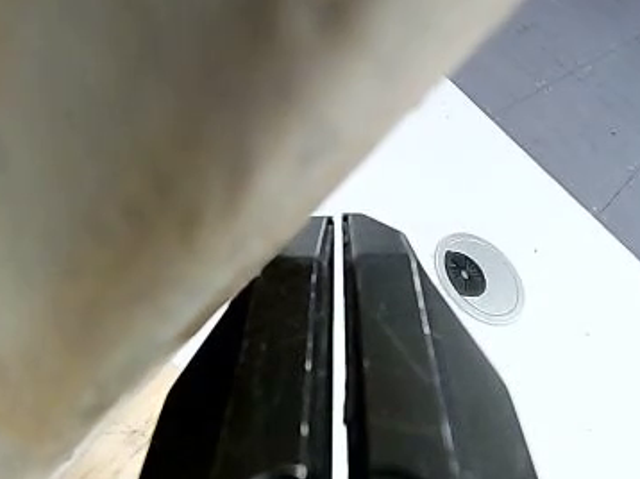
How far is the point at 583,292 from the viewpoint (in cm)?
33.4

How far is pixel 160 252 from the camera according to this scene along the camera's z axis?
6.4 cm

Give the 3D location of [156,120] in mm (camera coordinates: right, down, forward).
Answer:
(-15, -11, 51)

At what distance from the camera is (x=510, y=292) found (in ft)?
1.018

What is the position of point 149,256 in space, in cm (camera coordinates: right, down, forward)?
(-2.0, 0.2, 6.4)

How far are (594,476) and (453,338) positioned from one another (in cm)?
24.7

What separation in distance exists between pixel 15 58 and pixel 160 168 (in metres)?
0.016

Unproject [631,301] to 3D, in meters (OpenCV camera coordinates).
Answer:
(0.201, 0.039, 0.346)

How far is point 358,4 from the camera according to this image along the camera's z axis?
43mm

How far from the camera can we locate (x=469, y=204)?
340mm

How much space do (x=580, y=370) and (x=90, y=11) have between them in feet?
1.021

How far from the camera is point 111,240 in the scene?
2.46 inches

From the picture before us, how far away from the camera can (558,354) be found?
29.7 cm

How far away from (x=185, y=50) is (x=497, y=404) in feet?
0.164

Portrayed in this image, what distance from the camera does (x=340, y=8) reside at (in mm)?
43

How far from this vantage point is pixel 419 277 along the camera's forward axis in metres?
0.075

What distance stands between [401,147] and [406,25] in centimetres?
30.7
